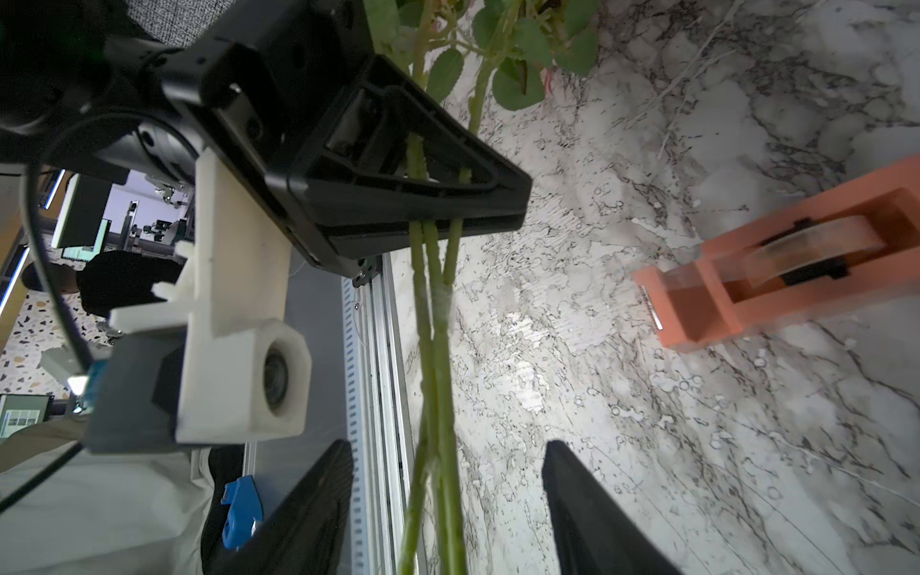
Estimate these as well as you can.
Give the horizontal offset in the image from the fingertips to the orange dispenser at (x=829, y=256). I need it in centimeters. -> 16.9 centimeters right
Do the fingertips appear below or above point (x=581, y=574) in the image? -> Above
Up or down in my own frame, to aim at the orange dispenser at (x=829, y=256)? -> Up
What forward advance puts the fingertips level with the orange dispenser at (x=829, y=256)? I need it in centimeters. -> 7.1 centimeters
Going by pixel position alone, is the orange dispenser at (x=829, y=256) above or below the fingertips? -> Above
